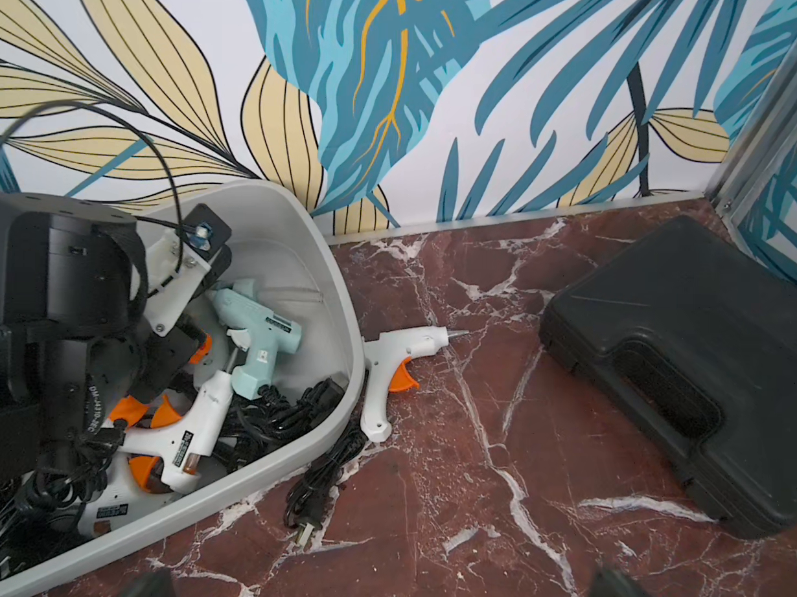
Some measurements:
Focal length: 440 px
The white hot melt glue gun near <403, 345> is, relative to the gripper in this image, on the right.
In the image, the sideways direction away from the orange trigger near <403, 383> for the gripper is left.
